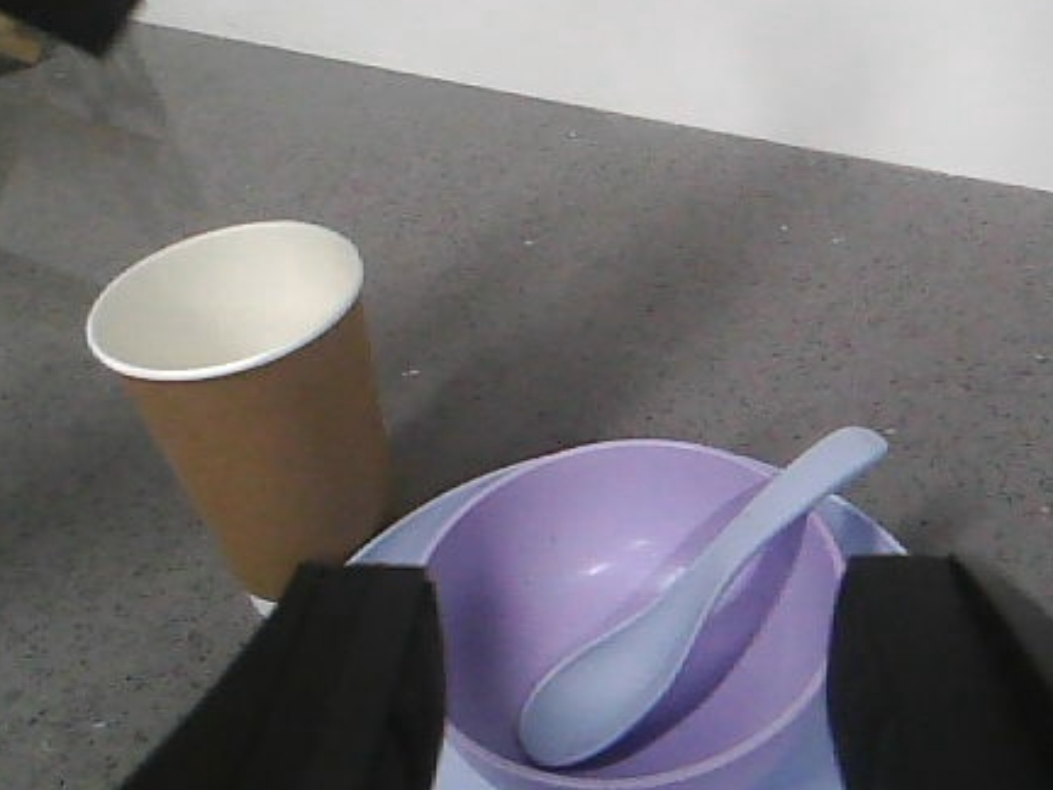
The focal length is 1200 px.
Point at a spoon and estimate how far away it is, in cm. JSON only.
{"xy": [605, 683], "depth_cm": 38.5}
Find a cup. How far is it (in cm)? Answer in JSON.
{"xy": [232, 335], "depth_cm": 44.0}
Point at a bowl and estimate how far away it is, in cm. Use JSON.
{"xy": [578, 537], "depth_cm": 42.4}
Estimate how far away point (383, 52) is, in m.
0.879
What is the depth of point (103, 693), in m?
0.432
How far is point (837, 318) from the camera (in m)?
0.570
